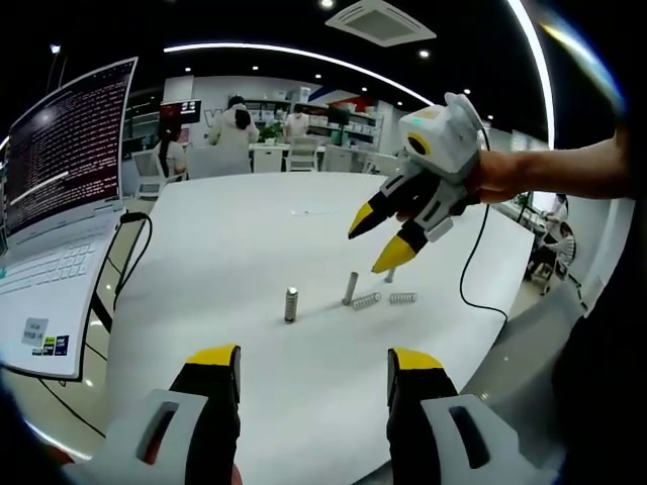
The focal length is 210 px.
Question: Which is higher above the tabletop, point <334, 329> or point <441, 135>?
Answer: It's point <441, 135>.

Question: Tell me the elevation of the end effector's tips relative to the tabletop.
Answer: The drop is 13.2 cm.

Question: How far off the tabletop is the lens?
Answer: It's 24.2 cm up.

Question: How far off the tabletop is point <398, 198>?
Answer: It's 18.3 cm up.

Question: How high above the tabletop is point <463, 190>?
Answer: Its height is 22.0 cm.

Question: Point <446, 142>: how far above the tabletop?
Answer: It's 25.9 cm up.

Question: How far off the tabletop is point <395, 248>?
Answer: It's 14.5 cm up.

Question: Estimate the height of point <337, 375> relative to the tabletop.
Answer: It's 0.0 cm up.

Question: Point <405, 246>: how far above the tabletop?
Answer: Its height is 15.1 cm.

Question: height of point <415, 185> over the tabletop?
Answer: It's 20.4 cm up.

